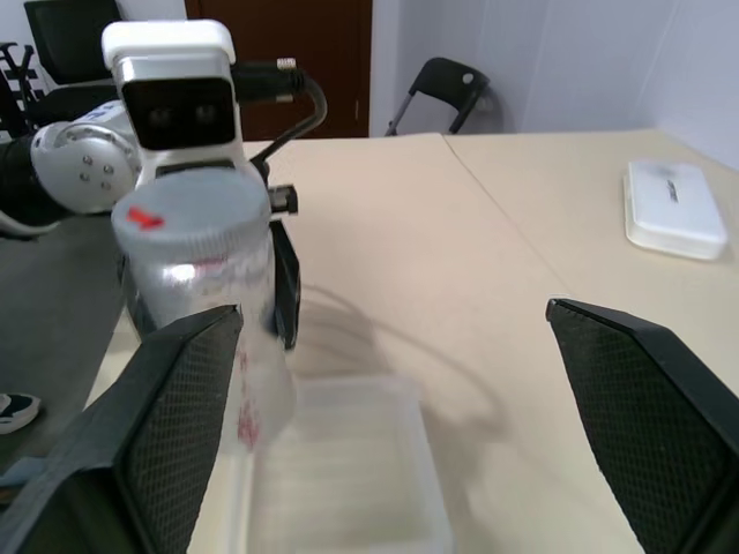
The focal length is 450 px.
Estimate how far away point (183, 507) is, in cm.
6.9
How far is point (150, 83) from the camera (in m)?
0.161
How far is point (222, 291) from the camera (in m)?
0.136
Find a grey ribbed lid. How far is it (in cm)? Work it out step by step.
Location: (193, 214)
Edges: (113, 227), (268, 203)
Apparent size = √((268 - 113)² + (227 - 203)²) = 157 px
Actual size ≈ 4.6 cm
Distance from the camera = focal length × actual size / apparent size = 450 × 4.6 / 157 = 13.2 cm
